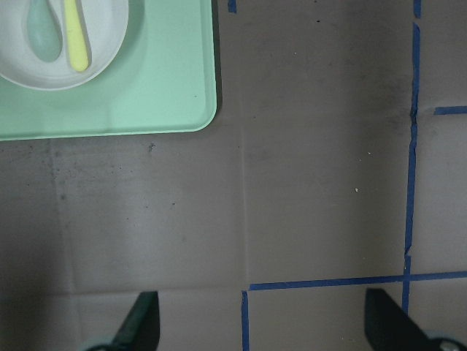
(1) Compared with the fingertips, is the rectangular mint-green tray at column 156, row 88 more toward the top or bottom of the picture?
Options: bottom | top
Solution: top
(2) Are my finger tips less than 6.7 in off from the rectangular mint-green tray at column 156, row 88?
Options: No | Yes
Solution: No
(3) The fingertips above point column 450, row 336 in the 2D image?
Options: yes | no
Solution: yes
